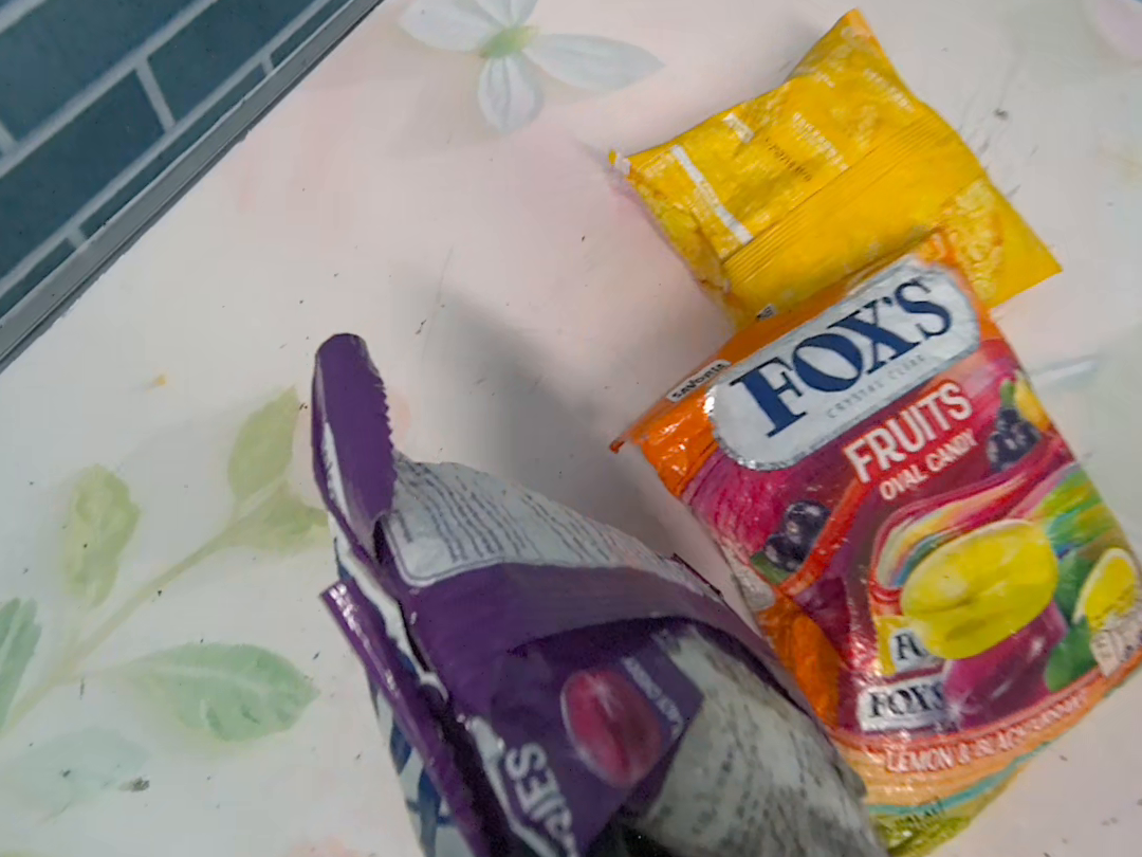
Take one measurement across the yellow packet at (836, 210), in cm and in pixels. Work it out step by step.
Actual size ≈ 10.5 cm
Edge pixels: (719, 296), (951, 128)
Apparent size = √((951 - 719)² + (296 - 128)²) = 286 px
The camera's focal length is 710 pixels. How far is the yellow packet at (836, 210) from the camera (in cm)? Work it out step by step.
Distance from the camera = focal length × actual size / apparent size = 710 × 10.5 / 286 = 26.1 cm
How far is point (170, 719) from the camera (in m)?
0.20
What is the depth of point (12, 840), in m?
0.19
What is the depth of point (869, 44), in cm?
28.1
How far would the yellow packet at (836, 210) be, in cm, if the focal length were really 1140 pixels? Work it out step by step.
Distance from the camera = focal length × actual size / apparent size = 1140 × 10.5 / 286 = 41.9 cm
